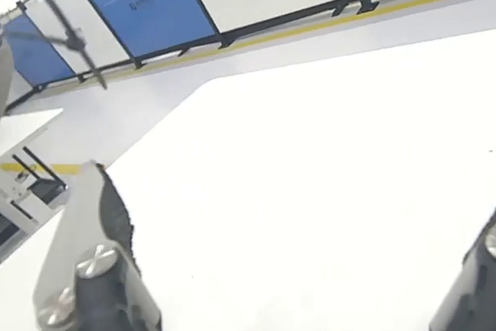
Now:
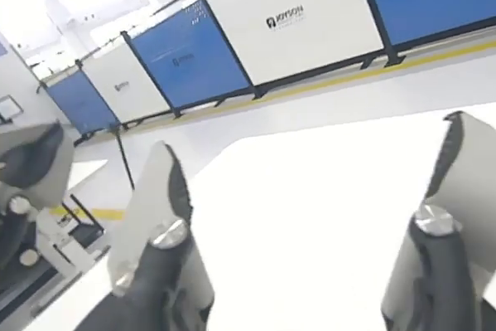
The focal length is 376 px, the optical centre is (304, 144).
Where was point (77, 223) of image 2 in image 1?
[35, 179]
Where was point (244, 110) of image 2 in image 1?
[211, 59]
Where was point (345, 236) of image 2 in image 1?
[341, 169]
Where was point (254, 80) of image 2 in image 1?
[220, 27]
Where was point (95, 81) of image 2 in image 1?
[42, 27]
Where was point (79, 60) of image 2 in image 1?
[21, 3]
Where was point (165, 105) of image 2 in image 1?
[123, 54]
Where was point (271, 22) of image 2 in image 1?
out of view
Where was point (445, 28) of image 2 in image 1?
out of view
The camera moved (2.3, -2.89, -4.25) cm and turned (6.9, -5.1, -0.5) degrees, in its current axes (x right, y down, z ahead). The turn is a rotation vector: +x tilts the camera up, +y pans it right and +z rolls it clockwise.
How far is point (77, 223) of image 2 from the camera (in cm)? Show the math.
Same point in image 1: (35, 179)
Lens distortion: too large to triangulate
Depth by eye ≈ 241.1 cm
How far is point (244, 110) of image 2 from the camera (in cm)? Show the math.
Same point in image 1: (211, 59)
Lens distortion: small
Without the rotation = (211, 59) rotated by (-6.9, 5.1, 0.5) degrees = (248, 106)
Shift in x = 248 − 244 = 4 px, too small to triangulate
Depth by eye ≈ 311.2 cm
